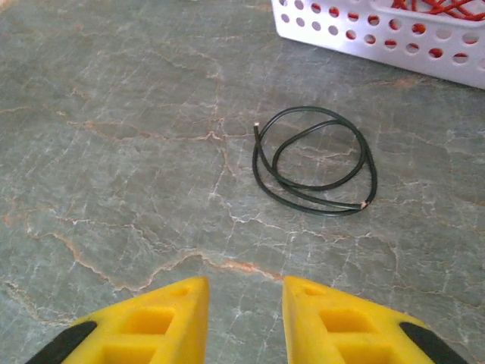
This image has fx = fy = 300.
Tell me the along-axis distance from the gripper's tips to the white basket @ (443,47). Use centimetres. roughly 13.9 cm
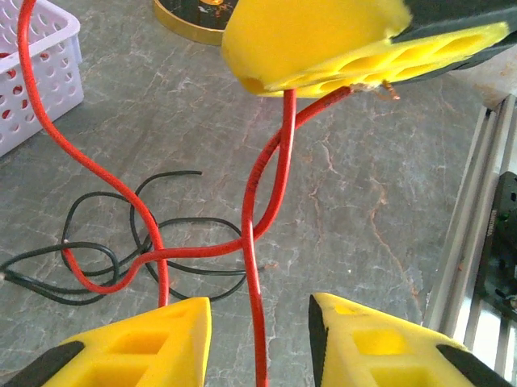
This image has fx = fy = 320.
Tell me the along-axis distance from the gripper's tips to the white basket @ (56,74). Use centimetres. roughly 20.3 cm
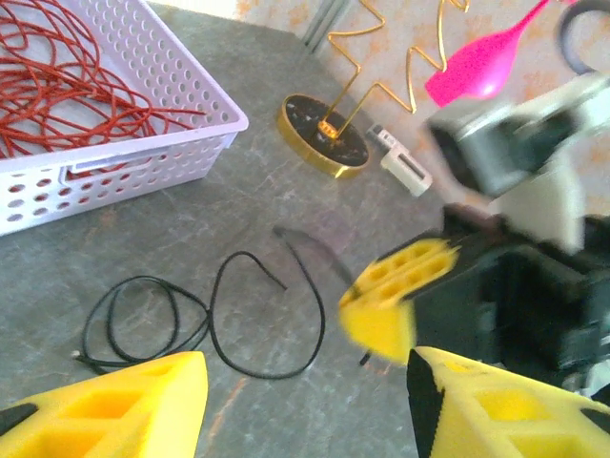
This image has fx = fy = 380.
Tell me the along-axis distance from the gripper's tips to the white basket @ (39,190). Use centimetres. roughly 14.8 cm
